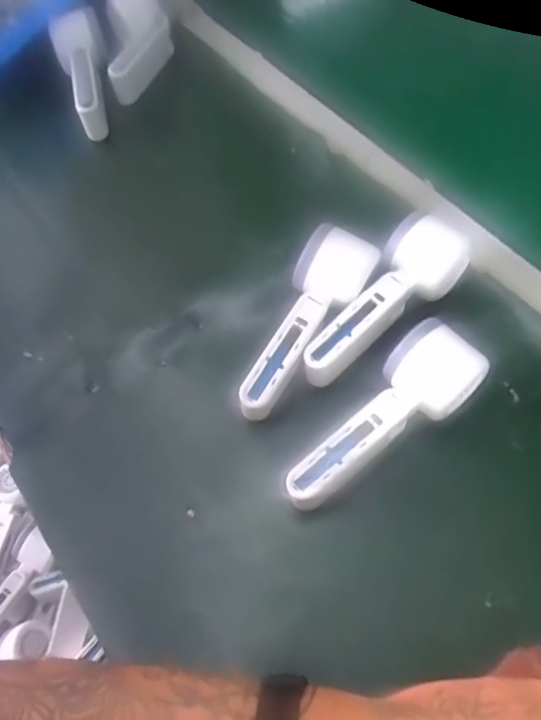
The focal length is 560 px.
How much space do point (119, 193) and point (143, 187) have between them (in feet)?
0.113

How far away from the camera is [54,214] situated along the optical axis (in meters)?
0.576

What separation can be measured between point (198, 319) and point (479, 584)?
0.945 feet

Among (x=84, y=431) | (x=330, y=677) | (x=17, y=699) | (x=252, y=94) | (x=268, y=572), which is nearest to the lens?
(x=17, y=699)

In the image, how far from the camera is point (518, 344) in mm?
433

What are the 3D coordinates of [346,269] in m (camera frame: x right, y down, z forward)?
(0.058, -0.069, 0.426)

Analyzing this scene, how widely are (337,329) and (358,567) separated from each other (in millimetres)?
168

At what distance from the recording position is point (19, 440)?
16.82 inches

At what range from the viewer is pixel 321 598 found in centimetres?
37.4

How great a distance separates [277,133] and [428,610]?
0.455m

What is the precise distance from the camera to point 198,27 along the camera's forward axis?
2.006 ft

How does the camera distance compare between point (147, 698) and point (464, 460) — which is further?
point (464, 460)

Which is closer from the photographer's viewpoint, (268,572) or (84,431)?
(268,572)

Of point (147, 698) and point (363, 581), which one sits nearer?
point (147, 698)

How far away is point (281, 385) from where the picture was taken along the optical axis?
15.93 inches

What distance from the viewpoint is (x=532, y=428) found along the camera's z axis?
40.6 cm

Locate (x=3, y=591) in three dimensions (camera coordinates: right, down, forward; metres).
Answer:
(-0.322, 0.279, 0.666)

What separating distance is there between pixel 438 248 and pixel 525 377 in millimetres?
118

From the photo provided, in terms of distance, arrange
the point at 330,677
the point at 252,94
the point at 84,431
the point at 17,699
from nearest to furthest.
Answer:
the point at 17,699 < the point at 330,677 < the point at 84,431 < the point at 252,94

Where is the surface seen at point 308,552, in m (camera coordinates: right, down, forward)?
(0.027, 0.135, 0.391)

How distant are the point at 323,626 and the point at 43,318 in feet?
1.059

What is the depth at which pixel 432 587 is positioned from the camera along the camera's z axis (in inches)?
14.48

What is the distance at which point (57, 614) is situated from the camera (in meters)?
0.668
